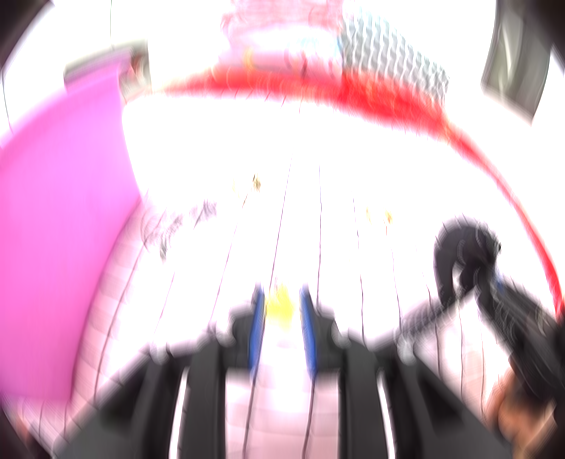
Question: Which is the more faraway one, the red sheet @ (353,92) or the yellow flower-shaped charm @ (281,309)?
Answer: the red sheet

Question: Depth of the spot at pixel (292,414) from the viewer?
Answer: approximately 5.0 inches

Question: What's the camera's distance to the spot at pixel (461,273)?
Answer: approximately 5.1 inches

